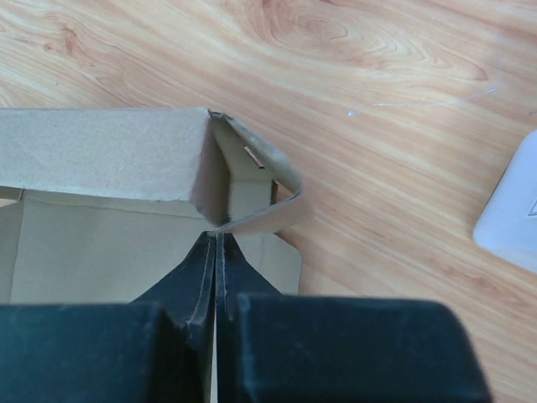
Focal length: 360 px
**Measured horizontally, which side edge of the photo is a shorter distance from the cardboard box at [123, 180]: right or left?
(a) left
(b) right**
(a)

**Say someone nudges the white bottle at [523, 231] straight away from the middle of the picture. Would it slide left or right?
(a) right
(b) left**
(a)

